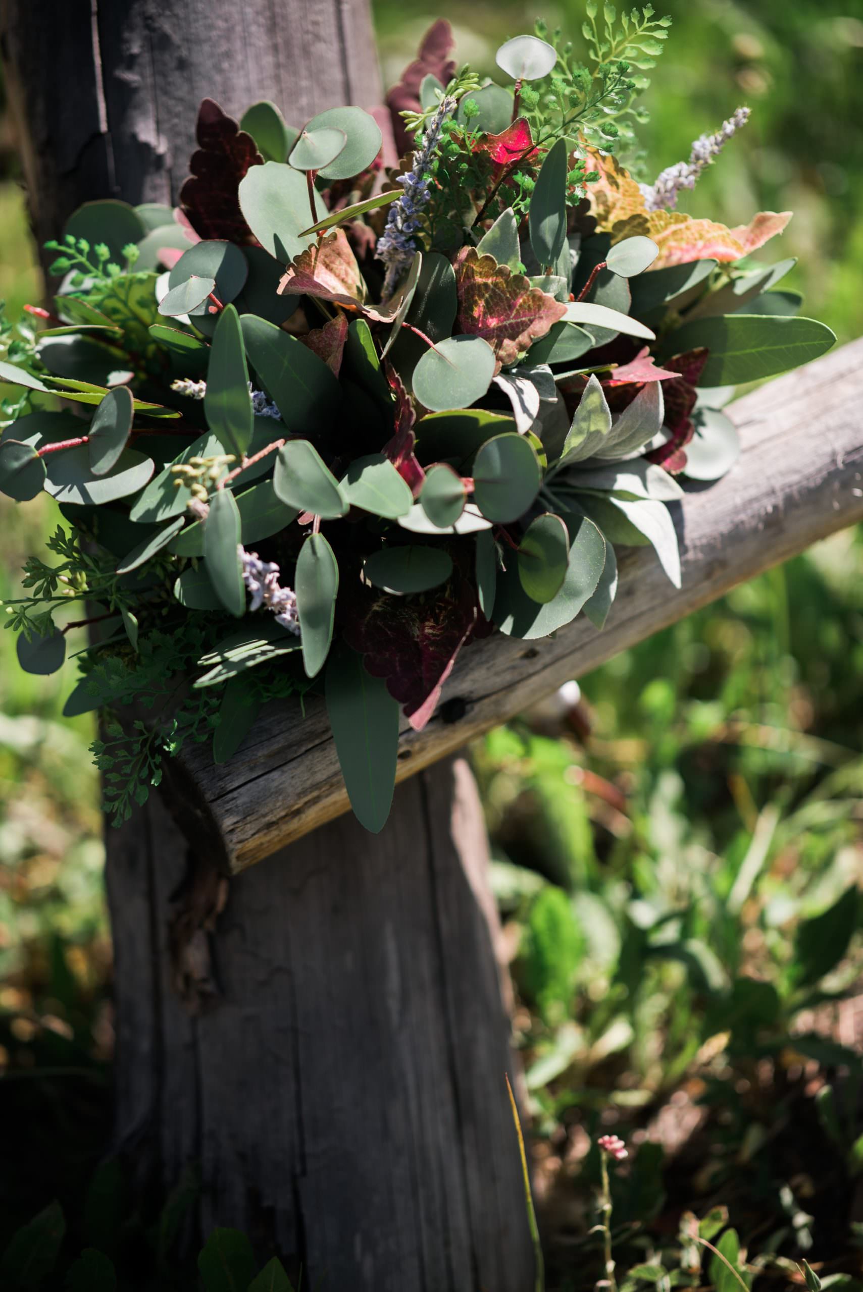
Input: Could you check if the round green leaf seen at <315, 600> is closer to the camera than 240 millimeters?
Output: no
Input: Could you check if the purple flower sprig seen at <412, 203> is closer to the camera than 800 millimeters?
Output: yes
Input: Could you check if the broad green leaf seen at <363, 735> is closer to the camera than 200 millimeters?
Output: no
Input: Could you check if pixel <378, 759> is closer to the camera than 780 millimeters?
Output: yes
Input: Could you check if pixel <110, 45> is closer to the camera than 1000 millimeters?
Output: yes
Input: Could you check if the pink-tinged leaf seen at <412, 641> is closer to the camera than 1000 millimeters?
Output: yes
